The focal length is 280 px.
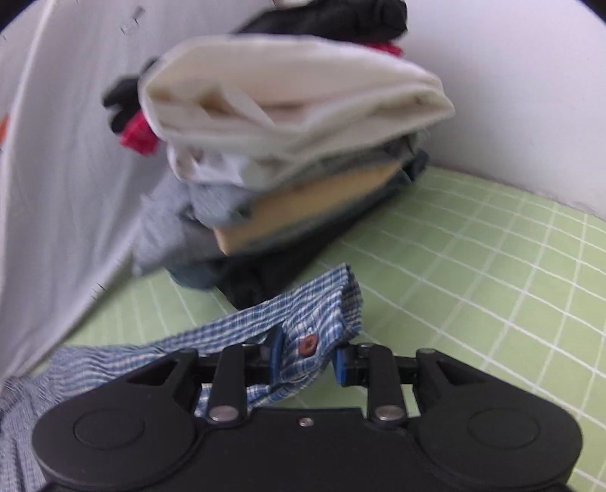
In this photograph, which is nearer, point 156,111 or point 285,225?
point 156,111

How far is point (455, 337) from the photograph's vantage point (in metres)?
0.196

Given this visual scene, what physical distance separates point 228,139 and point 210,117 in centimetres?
1.7

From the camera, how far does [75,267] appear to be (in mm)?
373

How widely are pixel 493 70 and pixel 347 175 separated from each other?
0.816 feet

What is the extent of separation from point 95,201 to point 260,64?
0.405 m

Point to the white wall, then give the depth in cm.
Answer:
(511, 94), 23.3 cm

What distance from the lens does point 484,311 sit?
7.92 inches

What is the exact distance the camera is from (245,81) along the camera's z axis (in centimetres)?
12.5

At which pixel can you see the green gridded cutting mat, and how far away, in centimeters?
(492, 284), 21.6 centimeters

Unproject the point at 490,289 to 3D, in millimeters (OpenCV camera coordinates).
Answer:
(161, 23, 213)

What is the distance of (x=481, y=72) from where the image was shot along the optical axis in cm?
24.3

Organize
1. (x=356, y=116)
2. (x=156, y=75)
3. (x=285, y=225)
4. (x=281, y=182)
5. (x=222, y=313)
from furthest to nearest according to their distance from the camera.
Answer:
(x=222, y=313)
(x=285, y=225)
(x=281, y=182)
(x=356, y=116)
(x=156, y=75)

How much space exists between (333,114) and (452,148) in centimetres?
30.0

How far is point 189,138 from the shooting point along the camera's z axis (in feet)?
0.424

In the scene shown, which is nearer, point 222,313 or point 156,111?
point 156,111

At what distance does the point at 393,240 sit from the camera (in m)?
0.303

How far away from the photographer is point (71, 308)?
1.249ft

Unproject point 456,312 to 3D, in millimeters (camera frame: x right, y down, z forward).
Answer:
(124, 40, 212)
